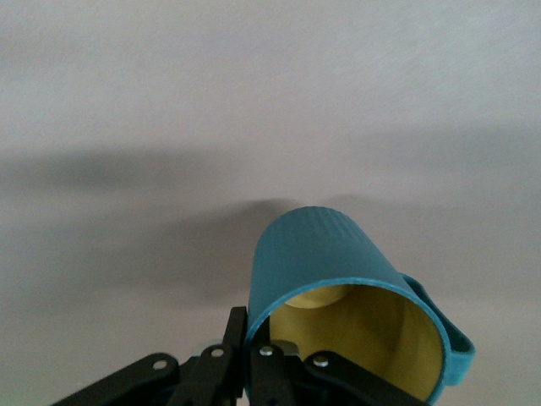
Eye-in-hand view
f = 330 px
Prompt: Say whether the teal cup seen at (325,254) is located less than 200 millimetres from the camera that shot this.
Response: yes

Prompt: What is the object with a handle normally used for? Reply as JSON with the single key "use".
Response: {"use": "drinking beverages"}

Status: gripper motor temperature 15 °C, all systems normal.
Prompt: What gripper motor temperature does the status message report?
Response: 15 °C

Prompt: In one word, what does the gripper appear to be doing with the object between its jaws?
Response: Grasping

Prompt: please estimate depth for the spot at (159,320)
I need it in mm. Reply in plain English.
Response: Approximately 297 millimetres.

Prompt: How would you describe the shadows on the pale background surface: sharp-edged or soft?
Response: The shadows are soft, with blurry edges.

